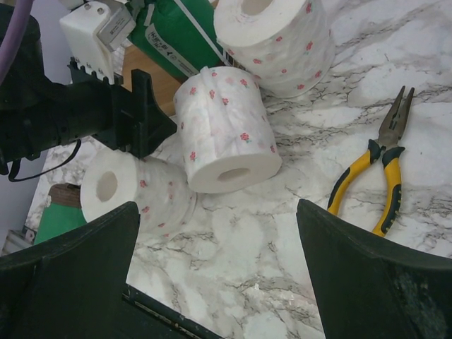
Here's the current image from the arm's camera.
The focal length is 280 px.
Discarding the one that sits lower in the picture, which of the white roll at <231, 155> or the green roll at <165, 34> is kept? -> the green roll
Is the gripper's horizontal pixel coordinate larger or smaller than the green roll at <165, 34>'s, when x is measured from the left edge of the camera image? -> larger
